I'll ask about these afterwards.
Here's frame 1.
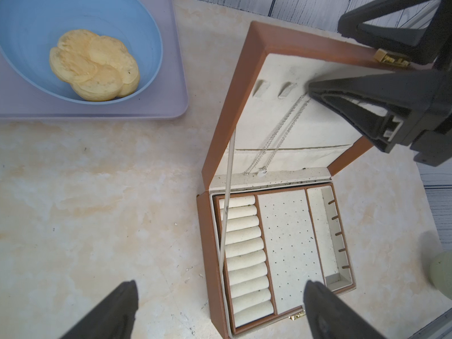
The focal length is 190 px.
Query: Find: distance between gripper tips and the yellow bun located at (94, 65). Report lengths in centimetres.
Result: 28.5 cm
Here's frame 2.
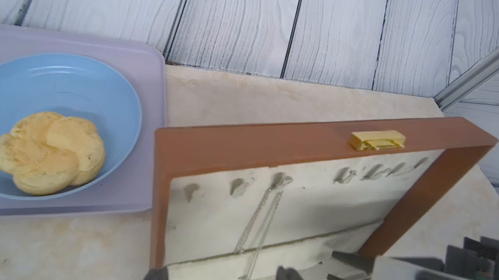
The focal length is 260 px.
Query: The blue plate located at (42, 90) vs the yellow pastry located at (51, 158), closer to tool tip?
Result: the yellow pastry
